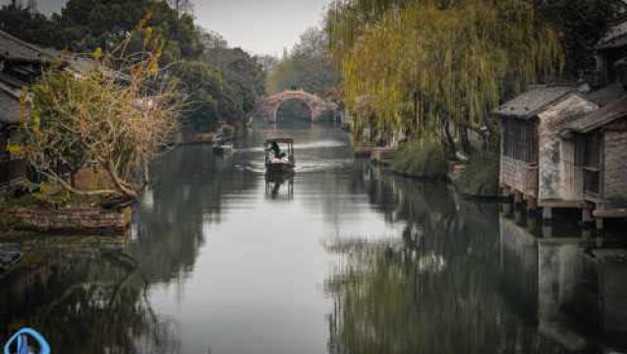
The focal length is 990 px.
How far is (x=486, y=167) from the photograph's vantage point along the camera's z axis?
40.6m

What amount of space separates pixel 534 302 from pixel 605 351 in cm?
430

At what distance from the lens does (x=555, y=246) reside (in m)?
27.8

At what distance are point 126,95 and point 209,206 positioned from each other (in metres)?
7.52

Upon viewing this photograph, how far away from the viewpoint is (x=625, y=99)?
99.4 ft

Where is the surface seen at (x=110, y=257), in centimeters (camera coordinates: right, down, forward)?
(-548, 216, 2672)

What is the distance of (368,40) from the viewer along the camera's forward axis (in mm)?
42062

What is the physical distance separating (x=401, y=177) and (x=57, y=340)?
35298 millimetres

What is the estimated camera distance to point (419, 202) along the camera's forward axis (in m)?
40.3

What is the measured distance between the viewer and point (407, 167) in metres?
52.3

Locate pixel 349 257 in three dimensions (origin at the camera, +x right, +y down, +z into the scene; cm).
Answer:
(98, 218, 2695)

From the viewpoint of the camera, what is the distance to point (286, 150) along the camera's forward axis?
232 feet

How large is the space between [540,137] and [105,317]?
689 inches

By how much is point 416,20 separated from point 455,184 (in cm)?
798

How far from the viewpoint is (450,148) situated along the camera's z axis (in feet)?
159

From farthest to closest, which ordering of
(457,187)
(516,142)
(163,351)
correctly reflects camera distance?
(457,187), (516,142), (163,351)

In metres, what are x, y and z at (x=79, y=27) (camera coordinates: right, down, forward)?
(-18.48, -11.81, 77.94)

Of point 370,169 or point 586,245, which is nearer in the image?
point 586,245

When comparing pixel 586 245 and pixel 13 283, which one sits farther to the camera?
pixel 586 245

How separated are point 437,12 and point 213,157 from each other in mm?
31861

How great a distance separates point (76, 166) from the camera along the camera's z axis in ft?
108

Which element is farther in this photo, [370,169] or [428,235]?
[370,169]

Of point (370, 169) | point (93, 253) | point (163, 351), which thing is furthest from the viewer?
point (370, 169)
